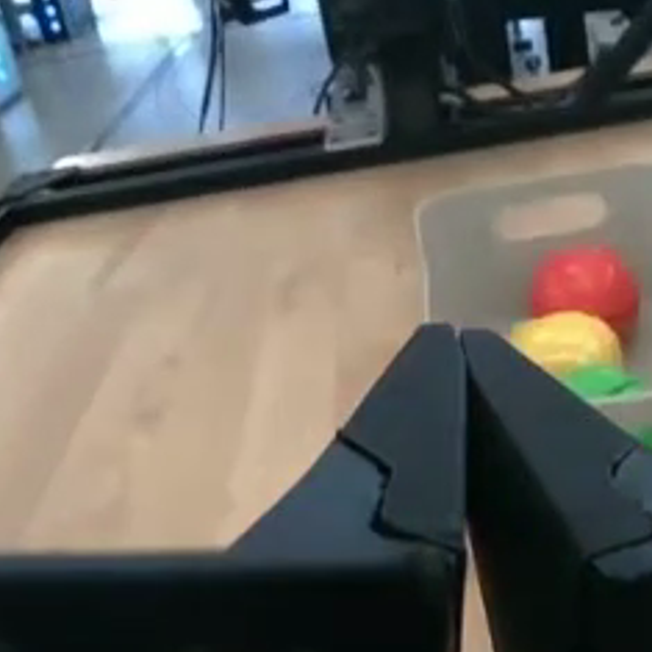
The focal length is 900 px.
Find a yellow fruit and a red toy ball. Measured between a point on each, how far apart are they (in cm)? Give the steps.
Yellow fruit: at (564, 339), depth ≈ 39.2 cm
Red toy ball: at (584, 281), depth ≈ 43.8 cm
Difference in the image plane ≈ 2.9 cm
Depth difference = 43.8 - 39.2 = 4.6 cm
Distance = sqrt(difference in the image plane^2 + depth difference^2) = sqrt(2.9^2 + 4.6^2) = 5.4 cm
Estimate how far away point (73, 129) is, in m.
4.17
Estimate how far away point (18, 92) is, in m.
5.08
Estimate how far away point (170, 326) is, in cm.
56.7
